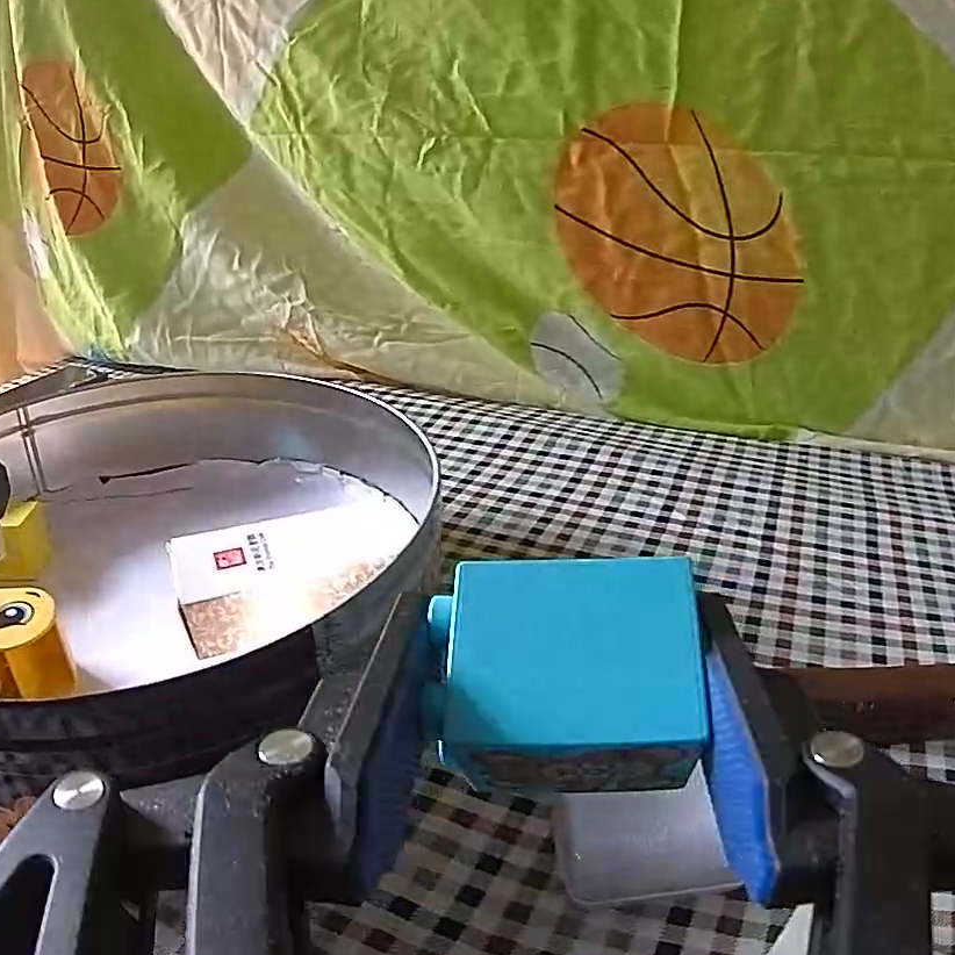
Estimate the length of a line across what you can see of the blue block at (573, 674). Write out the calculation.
Physical size ≈ 3.7 cm
Edge pixels: (443, 678), (701, 672)
Size in pixels = √((701 - 443)² + (678 - 672)²) = 258 px
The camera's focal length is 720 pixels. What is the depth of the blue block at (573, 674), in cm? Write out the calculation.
Distance from the camera = focal length × physical size / size in pixels = 720 × 3.7 / 258 = 10.3 cm
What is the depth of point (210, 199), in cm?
48.9
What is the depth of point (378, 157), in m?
0.440
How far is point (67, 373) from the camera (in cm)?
52.9
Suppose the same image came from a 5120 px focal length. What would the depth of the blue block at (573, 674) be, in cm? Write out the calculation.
Distance from the camera = focal length × physical size / size in pixels = 5120 × 3.7 / 258 = 73.4 cm
